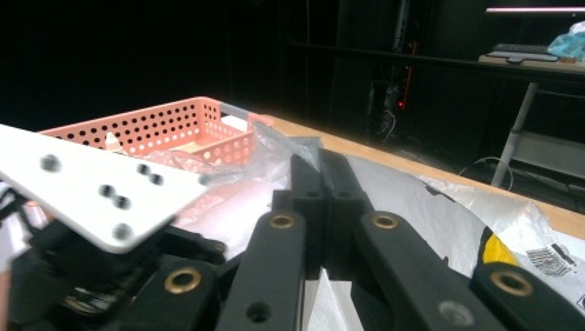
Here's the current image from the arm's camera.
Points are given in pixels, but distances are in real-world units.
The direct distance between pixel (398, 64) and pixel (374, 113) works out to 92cm.
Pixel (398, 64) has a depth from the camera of 107cm.
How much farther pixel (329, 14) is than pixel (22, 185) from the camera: 130cm.
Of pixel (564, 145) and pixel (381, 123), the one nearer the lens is pixel (564, 145).
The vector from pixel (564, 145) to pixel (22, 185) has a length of 172cm.
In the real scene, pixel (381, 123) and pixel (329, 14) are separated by 85cm, point to point.
